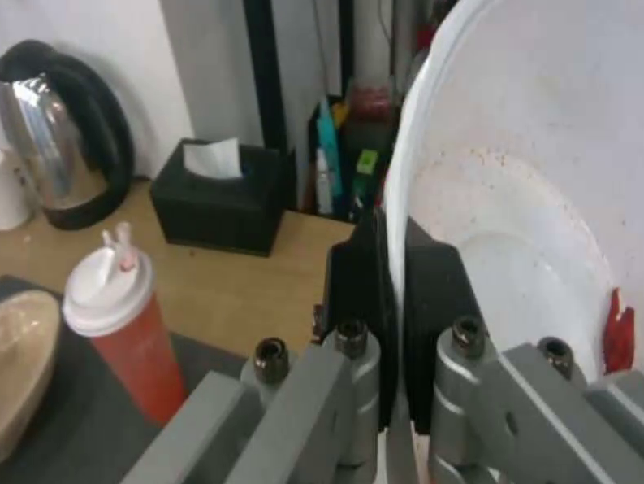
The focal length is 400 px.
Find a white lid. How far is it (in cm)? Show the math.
Location: (106, 294)
Opposite edges: (79, 262), (134, 317)
Apparent size = √((134 − 79)² + (317 − 262)²) = 78 px
Actual size ≈ 8.2 cm
Depth = focal length × actual size / apparent size = 400 × 8.2 / 78 = 42.1 cm
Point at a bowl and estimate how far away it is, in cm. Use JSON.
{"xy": [9, 342], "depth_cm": 55.8}
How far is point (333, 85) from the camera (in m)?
1.296
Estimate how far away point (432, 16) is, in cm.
249.6
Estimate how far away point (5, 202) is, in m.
0.715
